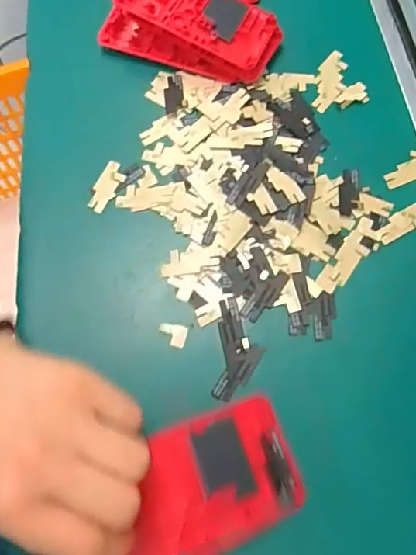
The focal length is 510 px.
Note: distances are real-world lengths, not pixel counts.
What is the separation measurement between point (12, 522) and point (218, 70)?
12.56 inches

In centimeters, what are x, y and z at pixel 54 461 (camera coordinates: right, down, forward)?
(-6.4, 7.4, 22.9)

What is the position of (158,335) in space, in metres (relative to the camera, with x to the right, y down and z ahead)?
(-0.031, 0.035, 0.336)

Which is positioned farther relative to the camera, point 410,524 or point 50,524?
point 410,524

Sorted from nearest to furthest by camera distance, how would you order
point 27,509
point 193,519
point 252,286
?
point 27,509, point 193,519, point 252,286

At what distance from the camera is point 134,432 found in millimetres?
250

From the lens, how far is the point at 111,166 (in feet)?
1.21

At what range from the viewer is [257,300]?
1.117ft

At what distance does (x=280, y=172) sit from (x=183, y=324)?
0.13 metres

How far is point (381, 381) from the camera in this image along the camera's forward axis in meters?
0.47

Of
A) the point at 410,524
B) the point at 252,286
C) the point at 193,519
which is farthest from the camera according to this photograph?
the point at 410,524

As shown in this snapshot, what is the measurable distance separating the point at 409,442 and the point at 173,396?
0.24 metres

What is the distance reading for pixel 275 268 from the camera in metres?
0.35

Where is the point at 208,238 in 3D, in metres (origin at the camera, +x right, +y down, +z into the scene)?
(0.001, -0.028, 0.354)

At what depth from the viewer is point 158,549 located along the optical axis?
0.27 meters

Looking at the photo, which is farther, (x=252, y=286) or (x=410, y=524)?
(x=410, y=524)

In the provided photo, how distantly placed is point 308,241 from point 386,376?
0.612 feet

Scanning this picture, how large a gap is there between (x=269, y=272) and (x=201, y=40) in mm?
184

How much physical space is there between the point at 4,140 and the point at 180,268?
0.73 metres

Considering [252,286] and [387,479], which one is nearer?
[252,286]

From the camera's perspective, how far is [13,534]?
22.7cm

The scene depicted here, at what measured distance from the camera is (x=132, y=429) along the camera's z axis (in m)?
0.25

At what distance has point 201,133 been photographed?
0.38 m
